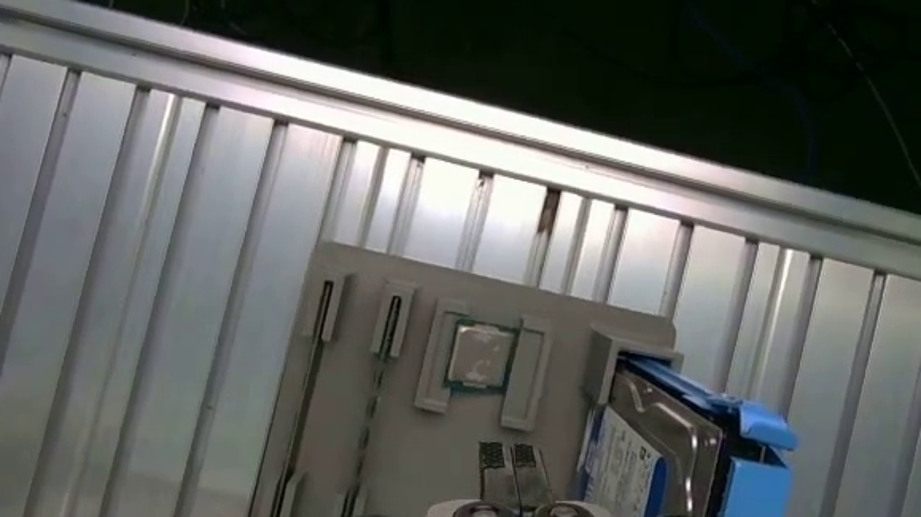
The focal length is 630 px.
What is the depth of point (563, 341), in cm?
35.1
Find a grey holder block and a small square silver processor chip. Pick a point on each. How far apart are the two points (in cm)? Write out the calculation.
Grey holder block: at (530, 361), depth ≈ 34.3 cm
Small square silver processor chip: at (481, 350), depth ≈ 34.0 cm
Difference across the image ≈ 2.8 cm
Depth difference = 34.3 − 34.0 = 0.3 cm
Total distance = √(difference across the image² + depth difference²) = √(2.8² + 0.3²) = 2.8 cm
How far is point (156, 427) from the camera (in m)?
0.348
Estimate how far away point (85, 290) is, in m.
0.348
